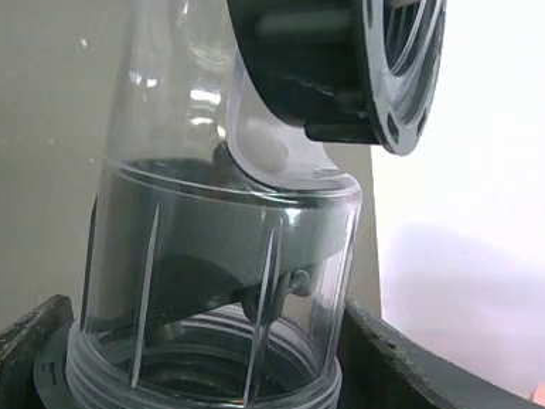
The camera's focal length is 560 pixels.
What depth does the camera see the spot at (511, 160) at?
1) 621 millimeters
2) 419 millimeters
1) 621 millimeters
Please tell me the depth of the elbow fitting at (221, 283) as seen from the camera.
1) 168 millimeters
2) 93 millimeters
2) 93 millimeters
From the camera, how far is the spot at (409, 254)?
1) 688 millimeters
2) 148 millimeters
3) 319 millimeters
1) 688 millimeters
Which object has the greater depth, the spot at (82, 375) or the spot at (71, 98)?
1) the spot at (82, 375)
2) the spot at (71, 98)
2) the spot at (71, 98)
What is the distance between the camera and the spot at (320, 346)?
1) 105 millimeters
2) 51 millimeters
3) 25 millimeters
1) 105 millimeters
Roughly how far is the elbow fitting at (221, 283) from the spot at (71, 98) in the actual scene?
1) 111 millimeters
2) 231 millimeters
2) 231 millimeters
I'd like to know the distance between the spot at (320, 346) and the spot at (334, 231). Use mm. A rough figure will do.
22 millimeters
